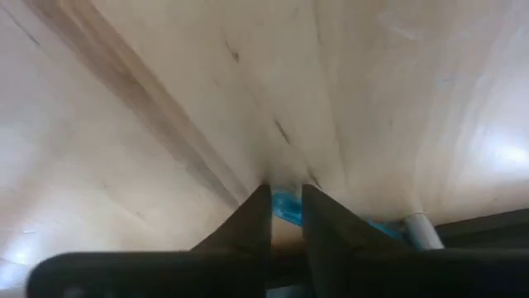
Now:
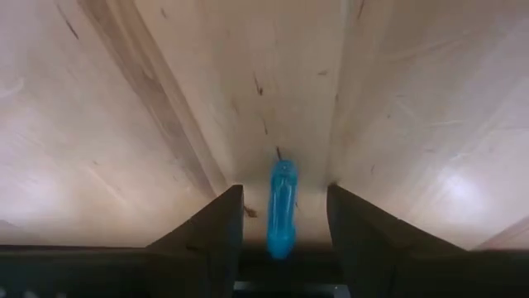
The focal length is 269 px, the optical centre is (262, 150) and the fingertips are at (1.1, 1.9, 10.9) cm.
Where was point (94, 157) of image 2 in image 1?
[103, 181]
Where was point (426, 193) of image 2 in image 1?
[461, 136]
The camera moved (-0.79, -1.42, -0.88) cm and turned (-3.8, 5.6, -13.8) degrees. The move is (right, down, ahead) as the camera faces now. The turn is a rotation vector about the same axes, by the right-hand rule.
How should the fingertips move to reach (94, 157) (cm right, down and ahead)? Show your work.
In image 1: (103, 181)
Lens distortion: small
Without the rotation = (103, 181) rotated by (3.8, -5.6, 13.8) degrees = (65, 120)
Shift in y = 120 − 157 = -37 px
Pixels from centre = 120 − 150 = -30 px
Depth = (focal length × move down − pixels from centre × move ahead) / shift = (269 × (-1.42) − (-30) × (-0.88)) / (-37) = (-381.98 − 26.4) / (-37) = -408.38 / (-37) = 11.0 cm
Right of the camera = (x − centre x) × depth / focal length = (94 − 262) × 11.0 / 269 = -6.9 cm
Down from the camera = (y − centre y) × depth / focal length = (157 − 150) × 11.0 / 269 = 0.3 cm
Offset = (right, down, depth) − fingertips = (-6.9, 0.3, 11.0) − (1.1, 1.9, 10.9) = (-8.0, -1.6, 0.1) cm
If I closed now, would that point be between the fingertips? no
